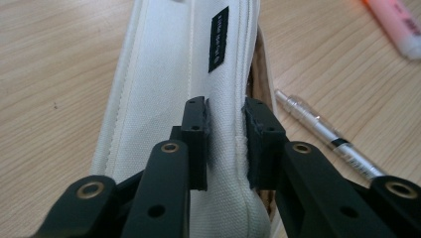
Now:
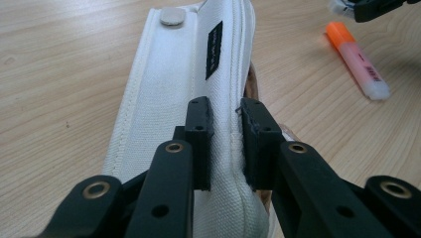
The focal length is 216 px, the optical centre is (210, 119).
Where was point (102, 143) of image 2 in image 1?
[93, 124]
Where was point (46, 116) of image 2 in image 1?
[32, 98]
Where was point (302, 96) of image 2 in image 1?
[322, 60]
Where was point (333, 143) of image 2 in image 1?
[360, 113]
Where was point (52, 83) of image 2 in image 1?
[38, 62]
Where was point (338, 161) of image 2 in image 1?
[367, 133]
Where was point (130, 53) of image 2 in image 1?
[122, 23]
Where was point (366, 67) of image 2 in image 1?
[405, 20]
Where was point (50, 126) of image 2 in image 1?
[37, 108]
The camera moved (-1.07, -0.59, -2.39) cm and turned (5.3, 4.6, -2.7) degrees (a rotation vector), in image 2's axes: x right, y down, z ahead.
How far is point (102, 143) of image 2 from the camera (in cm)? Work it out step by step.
In image 1: (93, 124)
Lens distortion: small
Corrected for the turn = (93, 124) rotated by (-5.3, -4.6, 2.7) degrees = (68, 139)
Parallax in x = 68 - 102 = -34 px
Pixels from centre = 68 - 210 = -142 px
Depth = (focal length · move right - pixels from centre · move ahead) / parallax = (216 · (-1.07) - (-142) · (-2.39)) / (-34) = (-231.12 - 339.38) / (-34) = -570.5 / (-34) = 16.8 cm
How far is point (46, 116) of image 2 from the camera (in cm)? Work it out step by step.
In image 1: (32, 98)
Lens distortion: small
Corrected for the turn = (32, 98) rotated by (-5.3, -4.6, 2.7) degrees = (3, 108)
Parallax in x = 3 - 46 = -43 px
Pixels from centre = 3 - 210 = -207 px
Depth = (focal length · move right - pixels from centre · move ahead) / parallax = (216 · (-1.07) - (-207) · (-2.39)) / (-43) = (-231.12 - 494.73) / (-43) = -725.85 / (-43) = 16.9 cm
